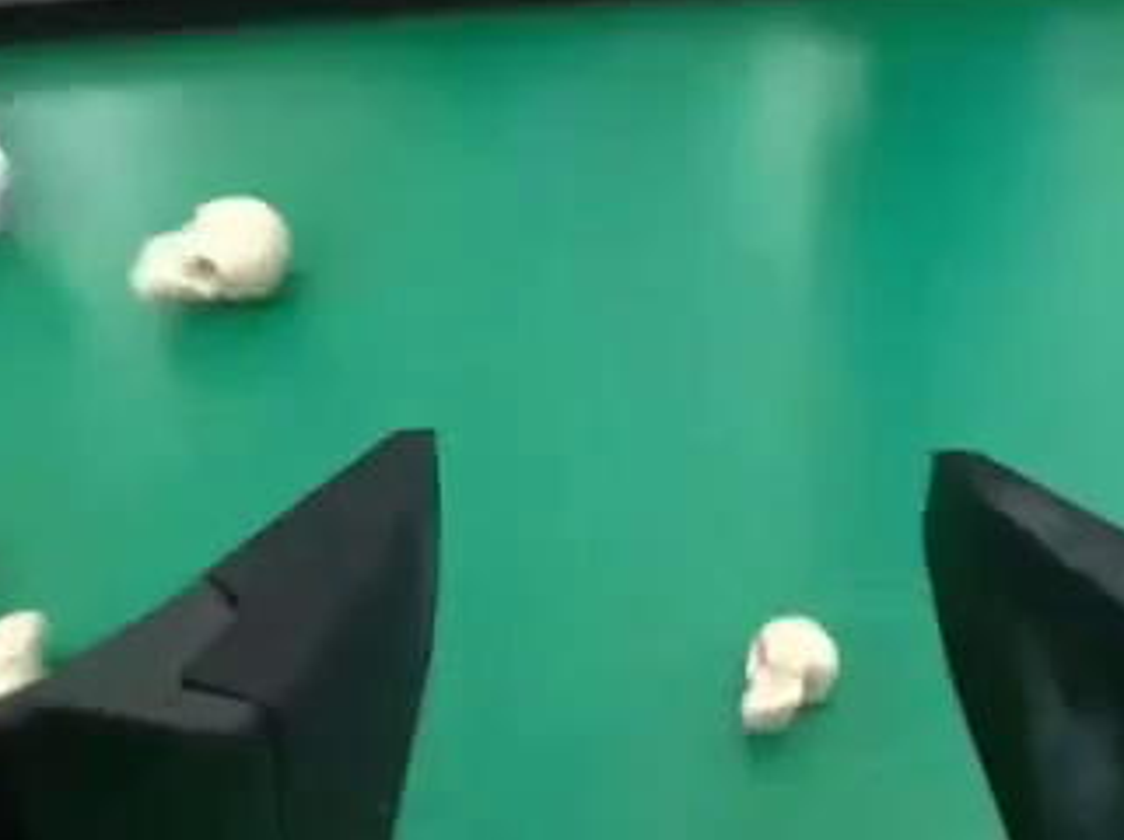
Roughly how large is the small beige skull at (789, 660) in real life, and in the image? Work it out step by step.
Real size ≈ 1.7 cm
Edges: (789, 617), (789, 726)
Apparent size = 726 − 617 = 109 px
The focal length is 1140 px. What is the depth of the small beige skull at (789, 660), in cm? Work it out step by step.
Distance from the camera = focal length × real size ÷ apparent size = 1140 × 1.7 ÷ 109 = 17.8 cm
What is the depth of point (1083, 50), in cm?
29.9
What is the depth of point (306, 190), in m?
0.290
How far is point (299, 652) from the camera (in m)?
0.068
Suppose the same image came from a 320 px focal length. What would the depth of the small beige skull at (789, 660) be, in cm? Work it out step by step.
Distance from the camera = focal length × real size ÷ apparent size = 320 × 1.7 ÷ 109 = 5.0 cm
